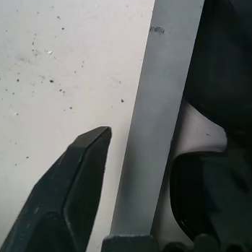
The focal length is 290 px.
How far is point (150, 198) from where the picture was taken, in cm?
~13.5 cm.
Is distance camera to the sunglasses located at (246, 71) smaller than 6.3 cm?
No.
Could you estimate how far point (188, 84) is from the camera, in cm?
~12.4 cm.
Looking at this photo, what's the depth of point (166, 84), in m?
~0.120 m.
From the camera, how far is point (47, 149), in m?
~0.171 m.
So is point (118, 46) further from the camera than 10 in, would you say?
No.
